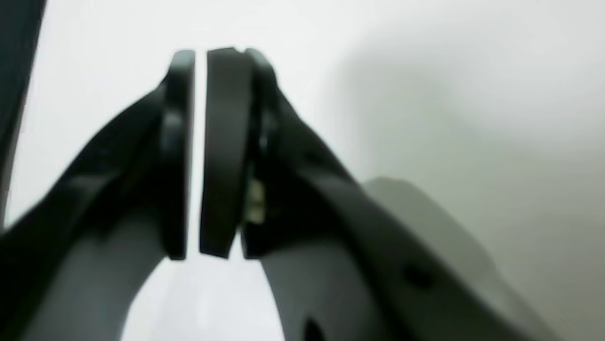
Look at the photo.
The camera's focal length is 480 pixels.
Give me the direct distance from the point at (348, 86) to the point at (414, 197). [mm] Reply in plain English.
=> Straight-line distance, the point at (348, 86) to the point at (414, 197): 47 mm.
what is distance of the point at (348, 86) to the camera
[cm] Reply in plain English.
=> Looking through the camera, the point at (348, 86) is about 18.9 cm away.
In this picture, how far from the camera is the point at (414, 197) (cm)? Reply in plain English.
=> The point at (414, 197) appears at a camera distance of 18.2 cm.
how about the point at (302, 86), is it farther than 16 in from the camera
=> No
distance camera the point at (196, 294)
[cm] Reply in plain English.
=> The depth of the point at (196, 294) is 20.3 cm.
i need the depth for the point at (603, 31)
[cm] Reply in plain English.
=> The point at (603, 31) has a depth from the camera of 16.5 cm.
